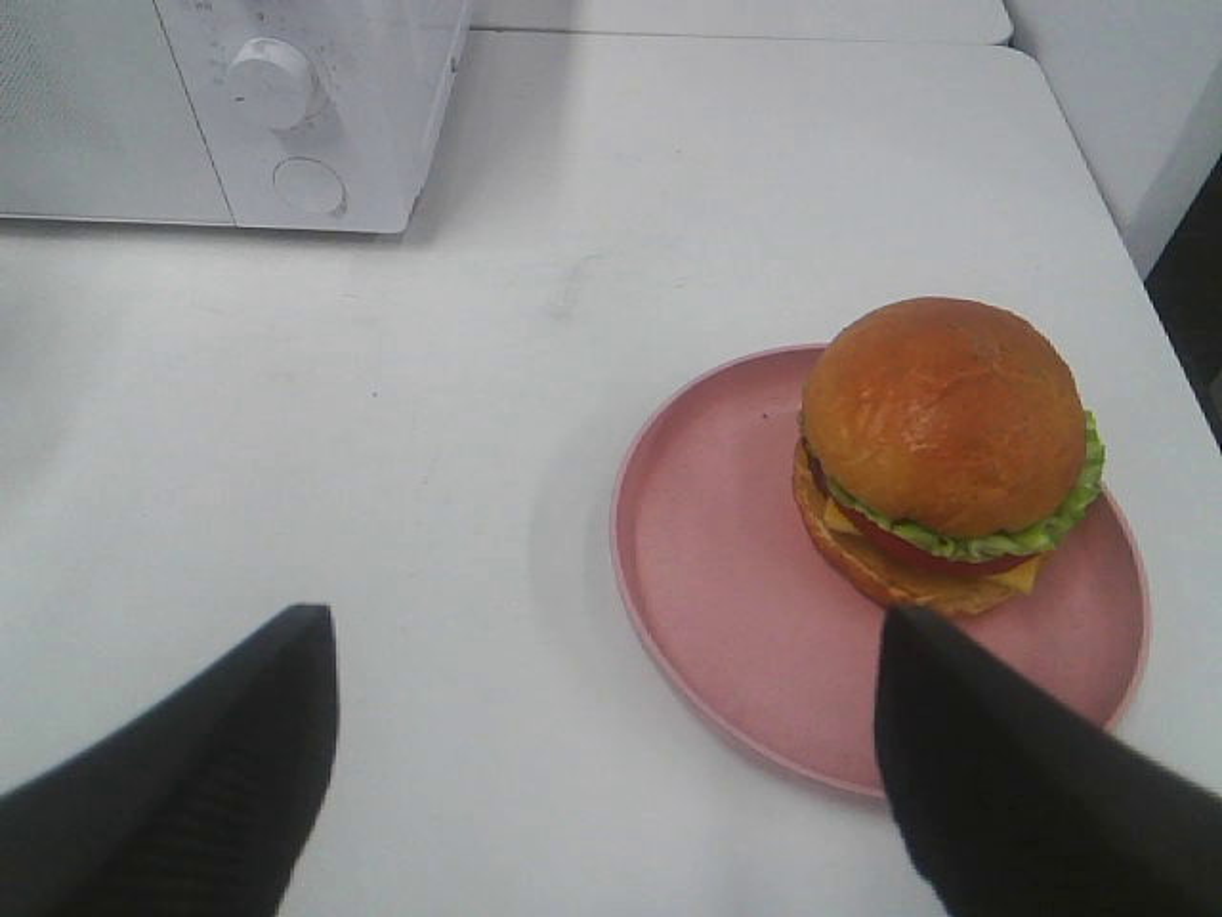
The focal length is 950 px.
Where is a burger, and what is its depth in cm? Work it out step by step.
Position in the image: (948, 457)
Endpoints: (851, 579), (1029, 326)
Apparent size = √((1029 − 851)² + (579 − 326)²) = 309 px
Actual size ≈ 11.7 cm
Distance from the camera = focal length × actual size ÷ apparent size = 950 × 11.7 ÷ 309 = 36.0 cm
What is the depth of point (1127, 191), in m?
0.555
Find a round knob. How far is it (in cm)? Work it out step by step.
Position in the image: (273, 85)
Endpoints: (232, 102), (310, 63)
Apparent size = √((310 − 232)² + (102 − 63)²) = 87 px
Actual size ≈ 4.0 cm
Distance from the camera = focal length × actual size ÷ apparent size = 950 × 4.0 ÷ 87 = 43.7 cm
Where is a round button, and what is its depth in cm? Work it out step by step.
Position in the image: (308, 182)
Endpoints: (273, 185), (342, 185)
Apparent size = 342 − 273 = 69 px
Actual size ≈ 3.6 cm
Distance from the camera = focal length × actual size ÷ apparent size = 950 × 3.6 ÷ 69 = 49.6 cm
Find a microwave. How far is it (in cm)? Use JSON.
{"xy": [214, 113], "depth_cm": 46.3}
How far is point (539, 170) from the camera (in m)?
0.582
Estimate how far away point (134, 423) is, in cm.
45.0
